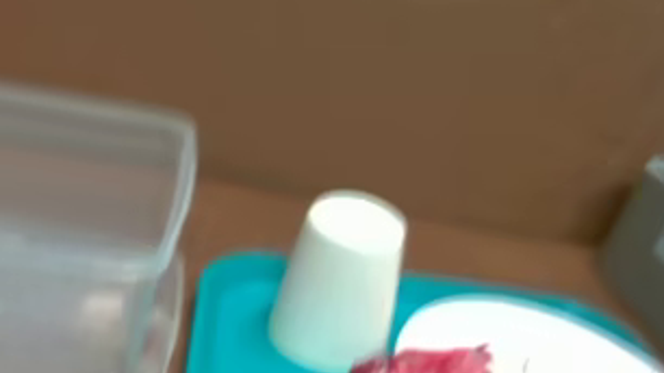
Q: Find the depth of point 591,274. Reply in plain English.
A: Relative to the camera, point 591,274 sits at a depth of 622mm.
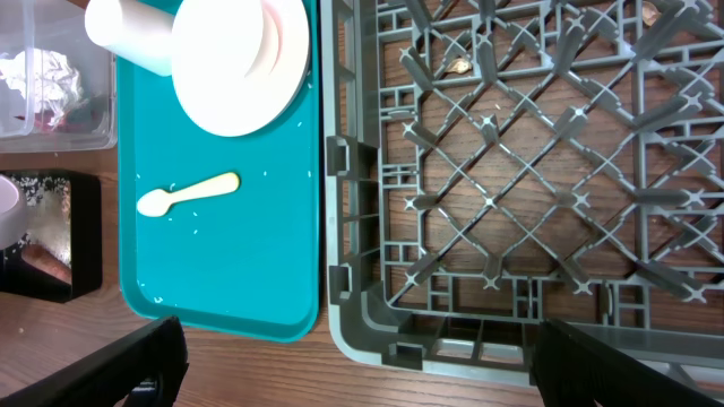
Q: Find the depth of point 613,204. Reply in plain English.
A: Relative to the camera, point 613,204 sits at a depth of 283mm.
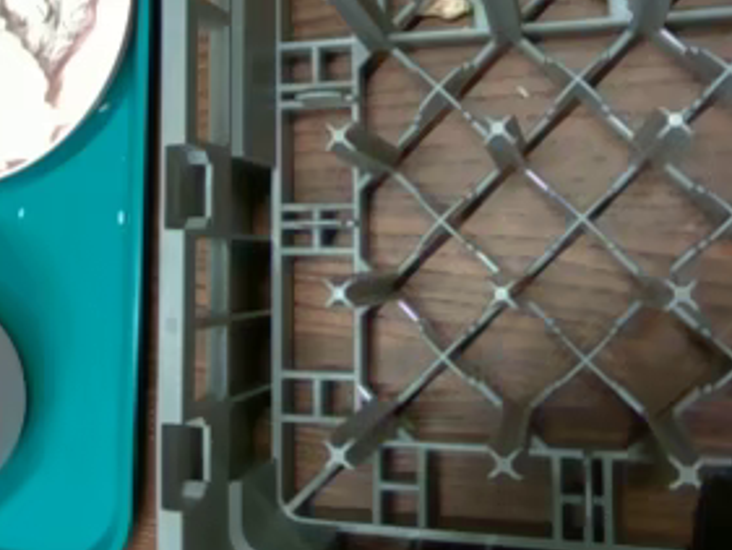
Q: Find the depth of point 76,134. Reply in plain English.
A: Relative to the camera, point 76,134 sits at a depth of 401mm.
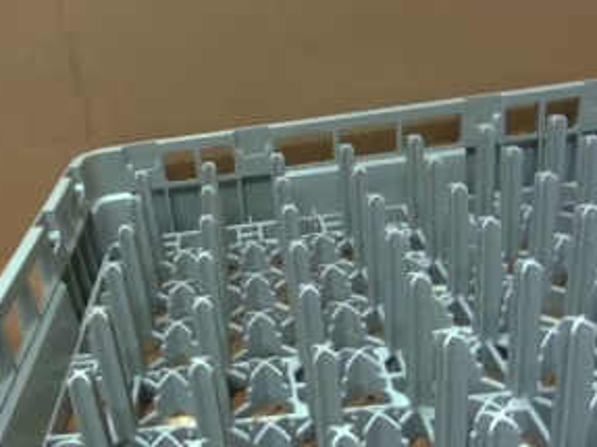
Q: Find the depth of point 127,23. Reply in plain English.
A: Relative to the camera, point 127,23 sits at a depth of 556mm.
